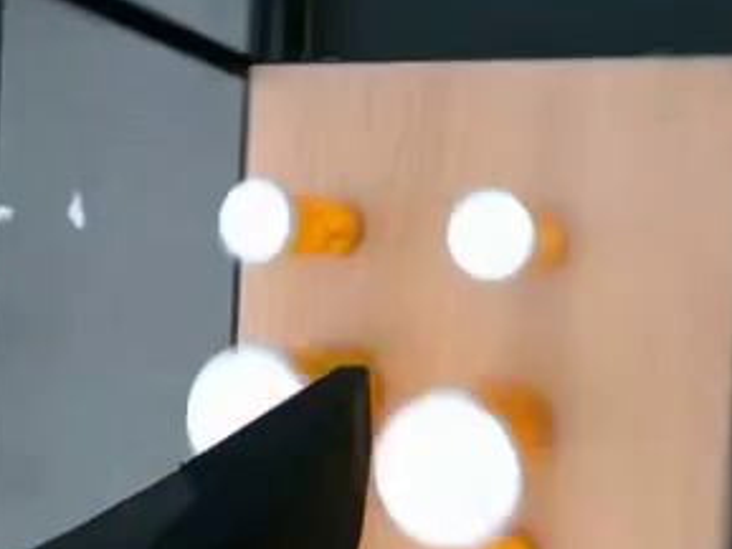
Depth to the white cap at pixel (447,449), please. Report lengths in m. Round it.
Approx. 0.23 m.
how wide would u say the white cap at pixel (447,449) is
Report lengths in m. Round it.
Approx. 0.04 m.
